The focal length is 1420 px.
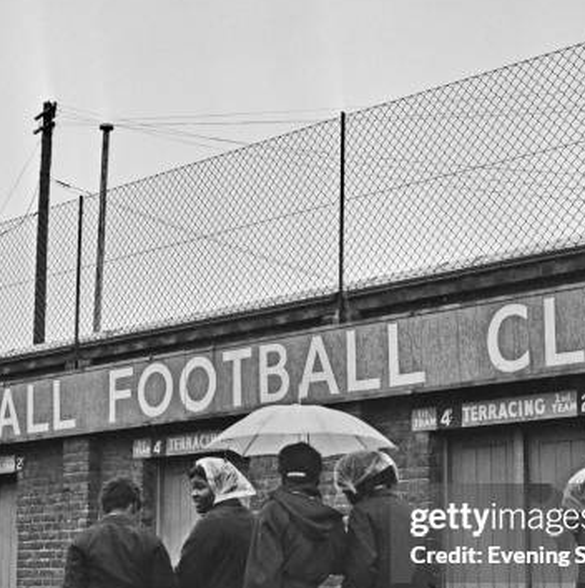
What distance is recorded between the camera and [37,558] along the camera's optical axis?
46.4 feet

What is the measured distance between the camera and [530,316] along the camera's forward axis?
10211mm

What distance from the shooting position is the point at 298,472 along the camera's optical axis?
750 centimetres

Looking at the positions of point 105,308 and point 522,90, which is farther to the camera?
point 105,308

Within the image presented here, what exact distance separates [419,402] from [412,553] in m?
3.61

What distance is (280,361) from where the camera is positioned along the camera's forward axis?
12.0m

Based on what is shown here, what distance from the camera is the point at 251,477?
40.2 ft

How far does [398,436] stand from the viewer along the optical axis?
11.1 metres

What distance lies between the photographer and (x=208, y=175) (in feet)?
44.6

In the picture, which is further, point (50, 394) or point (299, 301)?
point (50, 394)

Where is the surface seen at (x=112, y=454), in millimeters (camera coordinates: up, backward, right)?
(-1560, -13773, -1754)

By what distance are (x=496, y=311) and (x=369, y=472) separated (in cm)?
318

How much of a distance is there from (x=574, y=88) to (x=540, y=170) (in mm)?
660

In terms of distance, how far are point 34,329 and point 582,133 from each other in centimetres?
703

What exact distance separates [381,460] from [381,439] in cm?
144

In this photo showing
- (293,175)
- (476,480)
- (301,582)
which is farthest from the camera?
(293,175)

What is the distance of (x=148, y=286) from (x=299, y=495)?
6.78 meters

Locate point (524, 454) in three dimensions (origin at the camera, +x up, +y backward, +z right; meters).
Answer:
(-1.19, -10.54, 1.73)

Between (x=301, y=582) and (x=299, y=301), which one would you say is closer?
(x=301, y=582)

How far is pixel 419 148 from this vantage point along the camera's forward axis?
11816mm

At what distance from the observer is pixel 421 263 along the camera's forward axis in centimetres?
1144

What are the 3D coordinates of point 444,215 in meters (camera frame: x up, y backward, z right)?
(0.63, -11.42, 1.22)

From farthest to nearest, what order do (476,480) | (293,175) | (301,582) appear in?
(293,175), (476,480), (301,582)
